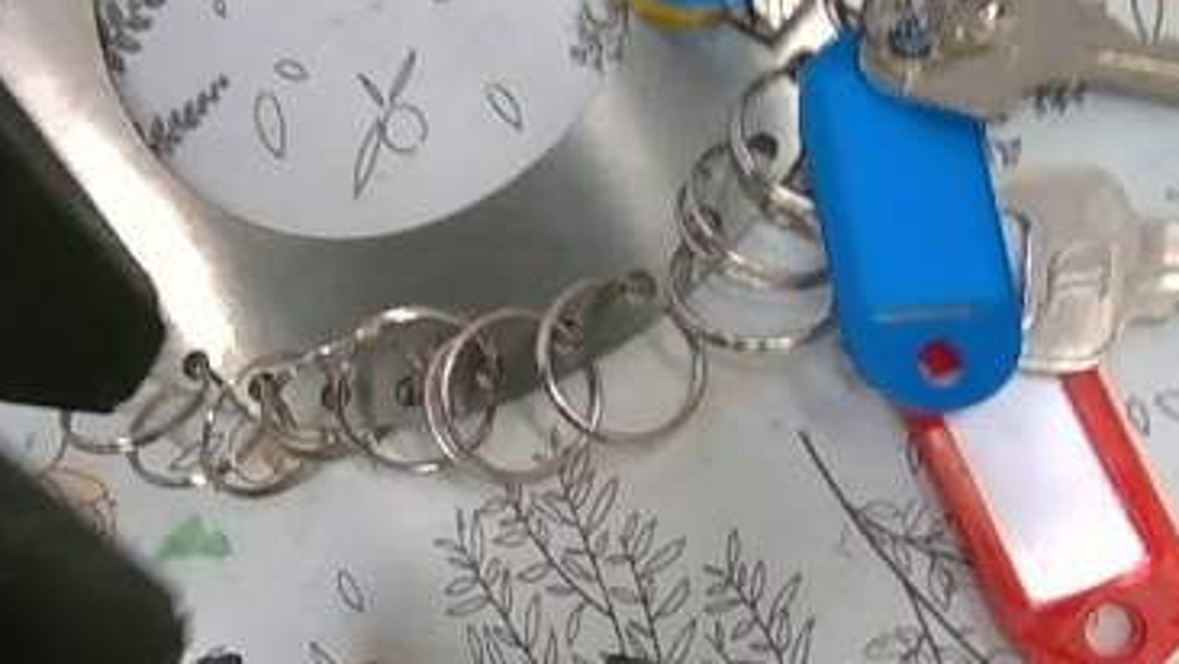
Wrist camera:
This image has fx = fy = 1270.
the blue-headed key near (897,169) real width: 2.0 cm.
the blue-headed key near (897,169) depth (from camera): 14.8 cm.
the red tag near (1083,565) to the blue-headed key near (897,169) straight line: 5.2 cm.
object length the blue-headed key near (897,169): 3.9 cm.
